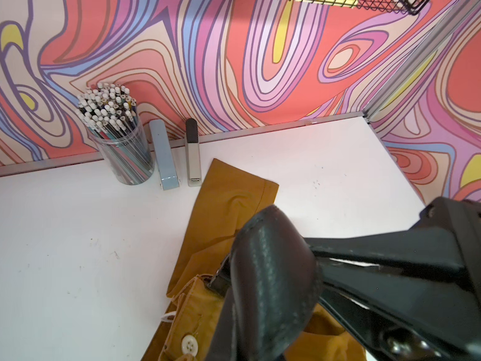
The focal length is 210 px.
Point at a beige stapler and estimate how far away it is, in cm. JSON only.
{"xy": [193, 158], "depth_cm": 48.3}
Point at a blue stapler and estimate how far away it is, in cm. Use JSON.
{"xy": [165, 160], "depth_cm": 44.9}
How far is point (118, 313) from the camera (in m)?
0.361
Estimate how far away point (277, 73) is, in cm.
51.2
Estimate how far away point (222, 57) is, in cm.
43.1
